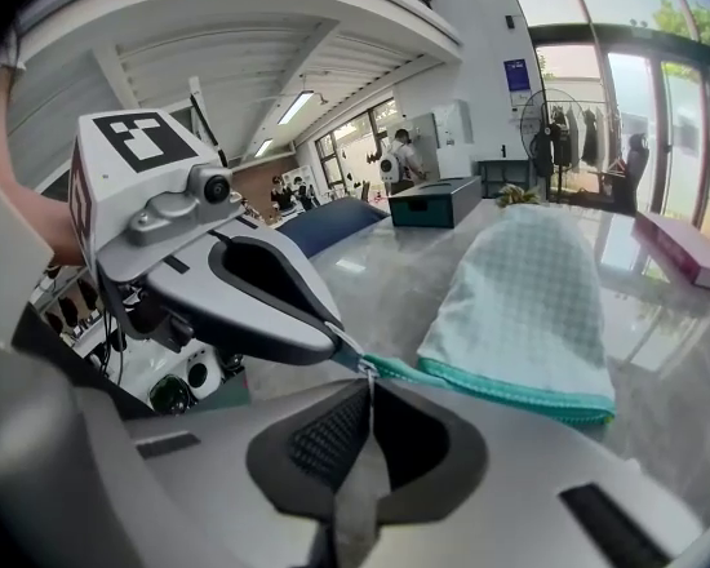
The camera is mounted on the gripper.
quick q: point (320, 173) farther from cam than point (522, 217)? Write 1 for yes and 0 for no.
1

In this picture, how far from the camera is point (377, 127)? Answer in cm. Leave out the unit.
329

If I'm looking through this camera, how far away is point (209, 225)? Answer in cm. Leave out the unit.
11

